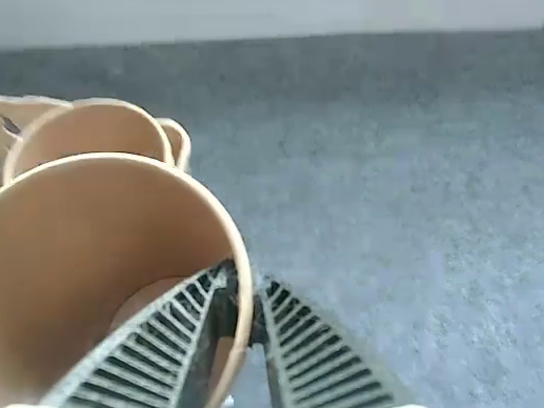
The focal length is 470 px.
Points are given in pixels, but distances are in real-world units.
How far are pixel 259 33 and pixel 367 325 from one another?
12.88 inches

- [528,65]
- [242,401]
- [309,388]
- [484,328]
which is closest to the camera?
[309,388]

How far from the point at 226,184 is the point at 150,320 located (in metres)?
0.314

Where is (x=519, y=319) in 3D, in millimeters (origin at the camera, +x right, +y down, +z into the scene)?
(186, 87, 364)

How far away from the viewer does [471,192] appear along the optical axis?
423 mm

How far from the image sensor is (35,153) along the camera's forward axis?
23.1 centimetres

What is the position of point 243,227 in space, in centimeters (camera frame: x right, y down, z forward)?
(-2.3, 1.9, 39.1)

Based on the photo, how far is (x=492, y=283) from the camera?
0.379 metres

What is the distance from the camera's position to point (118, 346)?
9.4 cm

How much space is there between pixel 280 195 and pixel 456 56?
0.884 ft

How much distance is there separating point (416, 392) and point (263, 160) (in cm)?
22.2

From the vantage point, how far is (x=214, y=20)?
19.26 inches

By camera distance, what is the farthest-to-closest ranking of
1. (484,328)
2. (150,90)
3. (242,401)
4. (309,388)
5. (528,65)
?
(528,65)
(150,90)
(484,328)
(242,401)
(309,388)

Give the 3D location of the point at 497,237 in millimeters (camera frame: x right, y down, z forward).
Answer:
(189, 28, 401)

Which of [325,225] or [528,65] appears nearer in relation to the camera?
[325,225]

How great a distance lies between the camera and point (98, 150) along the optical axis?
26.0 centimetres

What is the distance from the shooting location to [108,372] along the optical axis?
3.47 inches

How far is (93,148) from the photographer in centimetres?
25.4

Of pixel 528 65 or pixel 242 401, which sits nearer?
pixel 242 401

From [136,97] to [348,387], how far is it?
42.2 cm

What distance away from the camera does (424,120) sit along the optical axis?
465 mm

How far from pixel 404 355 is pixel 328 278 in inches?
3.02

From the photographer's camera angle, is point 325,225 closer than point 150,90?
Yes
